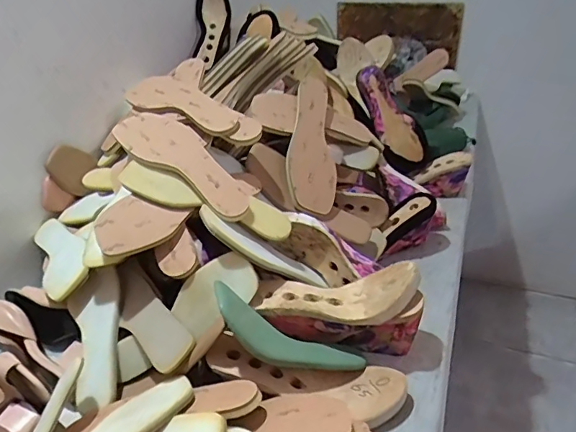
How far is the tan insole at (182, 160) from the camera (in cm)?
69.2
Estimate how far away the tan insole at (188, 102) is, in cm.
74.8
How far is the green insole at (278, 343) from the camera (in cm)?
59.2
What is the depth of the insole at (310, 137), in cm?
79.8
